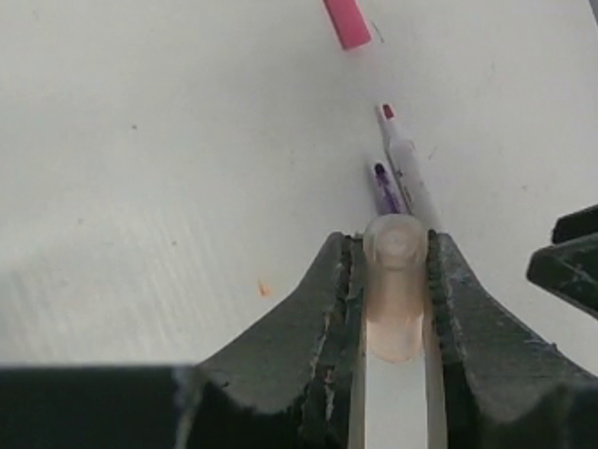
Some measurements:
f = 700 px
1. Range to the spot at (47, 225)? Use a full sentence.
The z-distance from the camera to the spot at (47, 225) is 222 mm.
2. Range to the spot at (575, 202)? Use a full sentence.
The z-distance from the camera to the spot at (575, 202) is 452 mm.
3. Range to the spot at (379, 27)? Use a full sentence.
The z-distance from the camera to the spot at (379, 27) is 344 mm.
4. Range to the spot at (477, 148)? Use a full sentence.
The z-distance from the camera to the spot at (477, 148) is 384 mm.
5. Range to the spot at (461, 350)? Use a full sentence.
The z-distance from the camera to the spot at (461, 350) is 84 mm.
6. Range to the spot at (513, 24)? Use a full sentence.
The z-distance from the camera to the spot at (513, 24) is 440 mm.
